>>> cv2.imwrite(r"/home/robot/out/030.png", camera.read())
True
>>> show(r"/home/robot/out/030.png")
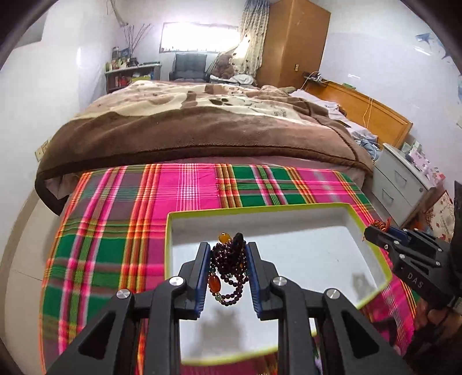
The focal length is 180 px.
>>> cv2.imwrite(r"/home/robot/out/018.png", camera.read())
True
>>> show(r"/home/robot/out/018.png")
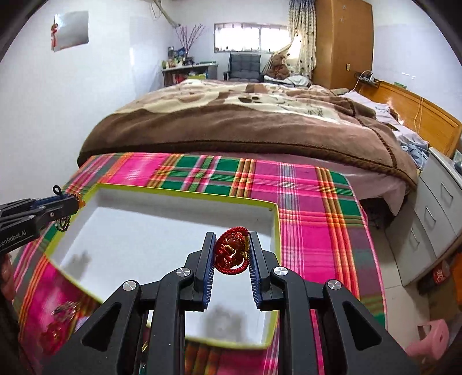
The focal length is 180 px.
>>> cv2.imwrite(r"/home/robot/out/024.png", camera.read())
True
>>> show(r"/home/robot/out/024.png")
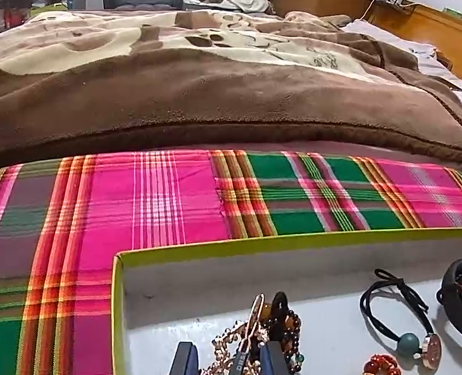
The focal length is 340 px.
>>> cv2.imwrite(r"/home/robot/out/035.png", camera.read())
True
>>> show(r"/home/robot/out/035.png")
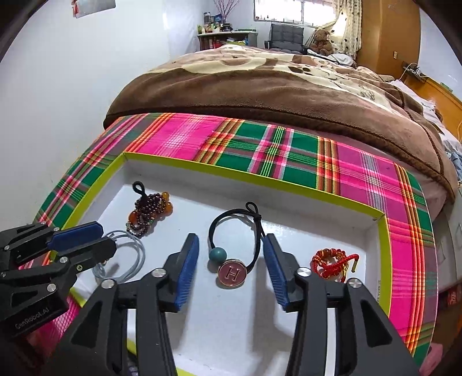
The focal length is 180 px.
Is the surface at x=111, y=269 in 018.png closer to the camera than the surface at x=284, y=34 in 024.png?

Yes.

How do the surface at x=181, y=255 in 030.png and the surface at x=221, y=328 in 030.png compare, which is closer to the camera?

The surface at x=221, y=328 in 030.png.

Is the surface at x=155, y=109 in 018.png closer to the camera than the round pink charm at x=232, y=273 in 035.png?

No.

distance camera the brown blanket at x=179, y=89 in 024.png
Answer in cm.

58.3 cm.

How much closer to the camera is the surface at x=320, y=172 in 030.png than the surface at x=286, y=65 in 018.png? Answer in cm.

159.4 cm.

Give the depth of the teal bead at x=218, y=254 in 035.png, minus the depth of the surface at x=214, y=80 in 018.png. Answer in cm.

-143.7 cm.

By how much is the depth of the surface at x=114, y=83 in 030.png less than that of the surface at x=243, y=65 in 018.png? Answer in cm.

46.0 cm.

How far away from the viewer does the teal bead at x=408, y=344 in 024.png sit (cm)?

14.6 cm.

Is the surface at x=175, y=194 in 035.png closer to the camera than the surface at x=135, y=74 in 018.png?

Yes.

